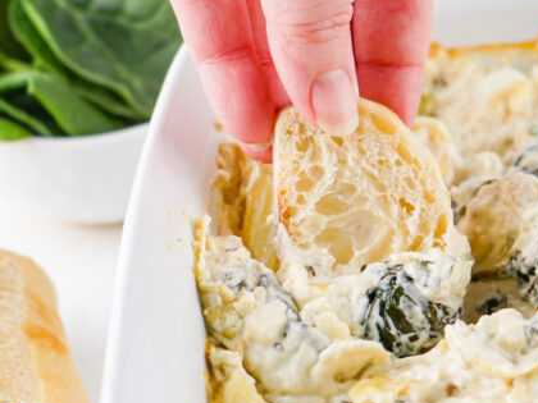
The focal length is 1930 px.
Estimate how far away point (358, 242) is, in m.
0.54
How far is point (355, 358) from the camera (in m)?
0.50
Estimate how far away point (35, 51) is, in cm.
68.5
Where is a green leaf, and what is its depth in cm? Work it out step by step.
Pixel: (69, 106)
Endpoints: (28, 78), (115, 129)
Size in pixels = √((115 - 28)² + (129 - 78)²) = 101 px
Physical size ≈ 3.5 cm
Depth = focal length × physical size / size in pixels = 1930 × 3.5 / 101 = 66.9 cm
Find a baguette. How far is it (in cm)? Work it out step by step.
Pixel: (359, 192)
Endpoints: (274, 164), (463, 242)
Size in pixels = √((463 - 274)² + (242 - 164)²) = 204 px
Physical size ≈ 5.7 cm
Depth = focal length × physical size / size in pixels = 1930 × 5.7 / 204 = 53.9 cm
